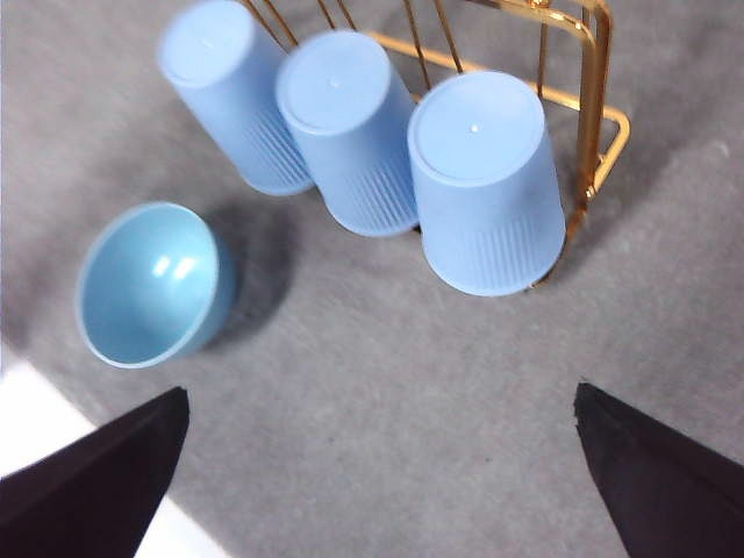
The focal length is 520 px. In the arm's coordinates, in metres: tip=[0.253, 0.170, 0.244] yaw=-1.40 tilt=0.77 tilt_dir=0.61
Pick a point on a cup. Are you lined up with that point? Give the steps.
Cup: at (479, 140)
Going straight down, the gripper lands at: (515, 432)
Gap right in the picture ≈ 0.013 m (measured parallel to the ground, though from here the point appears left of the landing spot)
Gap up in the picture ≈ 0.109 m
Picture right, in the arm's axes = (cos(yaw), sin(yaw)) = (cos(-1.40), sin(-1.40)) = (0.170, -0.985)
Picture up, in the arm's axes = (-sin(yaw), cos(yaw)) = (0.985, 0.170)
Move = gap right · picture right + gap up · picture up = 0.013 · (0.170, -0.985) + 0.109 · (0.985, 0.170) = (0.110, 0.006) m
New position = tip + move = (0.253, 0.170) + (0.110, 0.006) = (0.363, 0.176) m
Distance to move = √(0.110² + 0.006²) = 0.110 m
Lined up (within 0.02 m)? 0.110 ≥ 0.02, so no
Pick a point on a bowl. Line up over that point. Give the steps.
Bowl: at (156, 284)
Going straight down, the gripper lands at: (515, 432)
Gap right in the picture ≈ -0.267 m
Gap up in the picture ≈ 0.111 m
Picture right, in the arm's axes = (cos(yaw), sin(yaw)) = (cos(-1.40), sin(-1.40)) = (0.170, -0.985)
Picture up, in the arm's axes = (-sin(yaw), cos(yaw)) = (0.985, 0.170)
Move = gap right · picture right + gap up · picture up = -0.267 · (0.170, -0.985) + 0.111 · (0.985, 0.170) = (0.064, 0.282) m
New position = tip + move = (0.253, 0.170) + (0.064, 0.282) = (0.317, 0.452) m
Distance to move = √(0.064² + 0.282²) = 0.289 m
Lined up before moving (within 0.02 m)? 0.289 ≥ 0.02, so no
